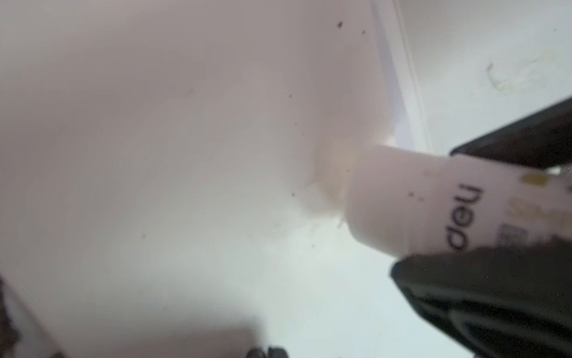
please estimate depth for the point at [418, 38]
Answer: Around 4.9 in
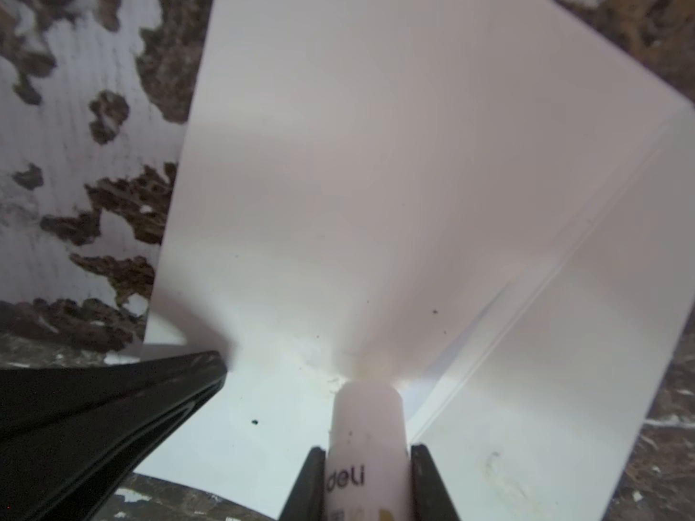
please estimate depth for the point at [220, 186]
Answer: Around 3.7 in
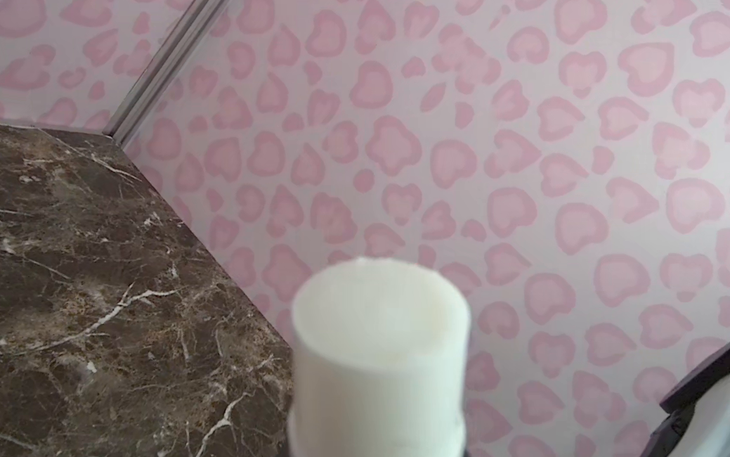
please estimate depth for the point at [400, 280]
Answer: Around 2.6 in
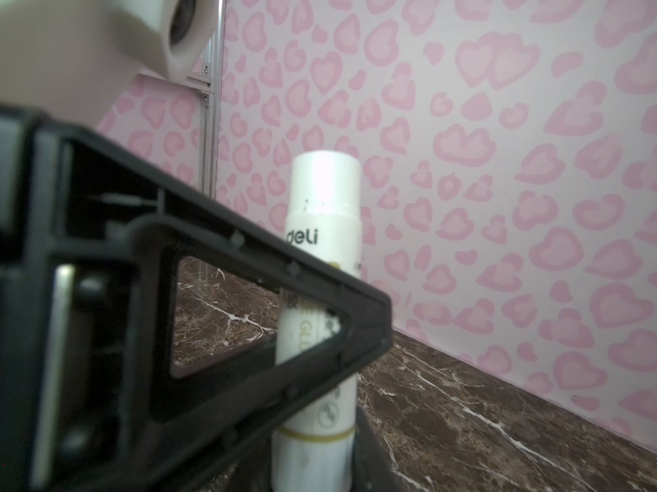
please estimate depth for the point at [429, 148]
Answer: Around 21.6 in
